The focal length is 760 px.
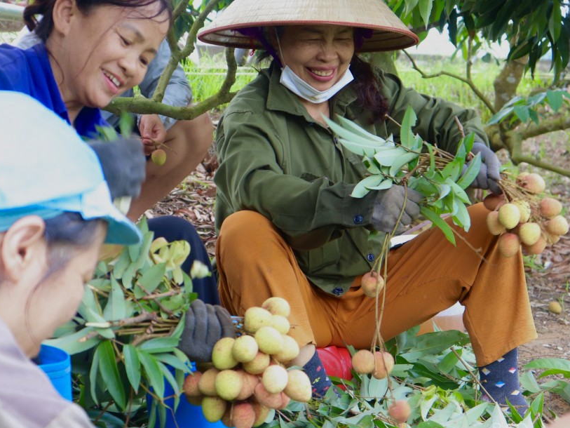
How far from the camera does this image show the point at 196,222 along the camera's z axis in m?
3.72

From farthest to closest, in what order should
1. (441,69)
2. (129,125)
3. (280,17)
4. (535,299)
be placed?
(441,69) > (535,299) > (280,17) > (129,125)

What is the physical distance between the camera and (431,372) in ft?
8.29

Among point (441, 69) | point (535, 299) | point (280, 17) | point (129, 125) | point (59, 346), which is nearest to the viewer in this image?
point (59, 346)

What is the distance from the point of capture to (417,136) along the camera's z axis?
2.11 meters

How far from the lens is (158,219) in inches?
78.6

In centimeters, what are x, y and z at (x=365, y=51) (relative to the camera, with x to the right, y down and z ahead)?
(28, -57, 268)

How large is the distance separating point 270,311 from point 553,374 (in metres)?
1.33

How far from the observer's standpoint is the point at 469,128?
8.27 feet

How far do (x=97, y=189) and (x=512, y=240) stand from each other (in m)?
1.44

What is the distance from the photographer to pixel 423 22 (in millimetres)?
3225

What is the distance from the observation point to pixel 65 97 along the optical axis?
6.16ft

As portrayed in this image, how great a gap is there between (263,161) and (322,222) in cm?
28

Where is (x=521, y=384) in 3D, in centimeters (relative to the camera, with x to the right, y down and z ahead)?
(77, 55, 252)

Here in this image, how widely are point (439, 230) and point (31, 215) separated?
165 centimetres

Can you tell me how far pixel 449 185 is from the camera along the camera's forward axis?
2.04m

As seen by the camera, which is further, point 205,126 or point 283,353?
point 205,126

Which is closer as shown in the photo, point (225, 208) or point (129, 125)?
point (129, 125)

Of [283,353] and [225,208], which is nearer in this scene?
[283,353]

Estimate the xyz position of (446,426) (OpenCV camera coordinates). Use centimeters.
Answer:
(43, 56, 204)

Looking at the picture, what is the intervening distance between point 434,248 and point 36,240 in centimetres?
161

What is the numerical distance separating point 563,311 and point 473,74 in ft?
13.5

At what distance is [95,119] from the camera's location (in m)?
2.00
